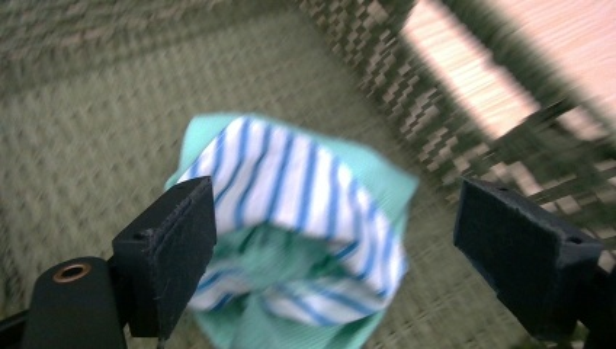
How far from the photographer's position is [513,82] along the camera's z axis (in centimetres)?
13.1

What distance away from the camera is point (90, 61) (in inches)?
9.32

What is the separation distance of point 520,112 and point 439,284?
162 millimetres

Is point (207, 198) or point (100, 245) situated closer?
point (207, 198)

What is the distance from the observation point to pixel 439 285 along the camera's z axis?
196 millimetres

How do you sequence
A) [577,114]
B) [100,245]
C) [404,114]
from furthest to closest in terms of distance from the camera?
[404,114], [100,245], [577,114]

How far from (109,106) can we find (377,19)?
0.194 metres

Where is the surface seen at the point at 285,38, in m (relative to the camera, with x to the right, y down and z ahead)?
(-0.018, -0.113, 0.262)

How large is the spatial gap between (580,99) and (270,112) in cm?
17.5

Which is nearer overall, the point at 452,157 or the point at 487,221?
the point at 487,221

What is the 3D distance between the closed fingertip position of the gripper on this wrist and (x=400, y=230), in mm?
108

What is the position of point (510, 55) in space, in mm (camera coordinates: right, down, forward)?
(83, -48, 127)

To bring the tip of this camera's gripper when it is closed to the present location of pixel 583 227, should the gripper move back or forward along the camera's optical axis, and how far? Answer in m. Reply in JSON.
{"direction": "forward", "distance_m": 0.026}

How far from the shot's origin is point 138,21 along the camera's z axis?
251 mm

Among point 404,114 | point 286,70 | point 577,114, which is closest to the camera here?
point 577,114

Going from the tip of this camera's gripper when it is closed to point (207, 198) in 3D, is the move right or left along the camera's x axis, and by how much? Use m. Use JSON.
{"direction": "left", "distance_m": 0.039}

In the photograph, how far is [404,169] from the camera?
225 mm

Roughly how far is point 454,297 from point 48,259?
0.800ft

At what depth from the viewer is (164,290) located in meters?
0.068

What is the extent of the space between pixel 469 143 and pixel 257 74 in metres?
0.159

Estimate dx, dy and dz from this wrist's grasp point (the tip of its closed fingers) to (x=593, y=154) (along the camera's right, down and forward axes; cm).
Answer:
(10.0, -1.4, 0.7)

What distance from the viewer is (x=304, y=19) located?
272 millimetres

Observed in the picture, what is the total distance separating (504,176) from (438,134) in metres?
0.047

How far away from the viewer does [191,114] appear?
0.227 meters

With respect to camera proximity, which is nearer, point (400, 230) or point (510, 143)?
point (510, 143)

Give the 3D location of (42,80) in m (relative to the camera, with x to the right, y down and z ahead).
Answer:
(-0.192, -0.068, 0.227)

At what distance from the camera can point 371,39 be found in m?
0.213
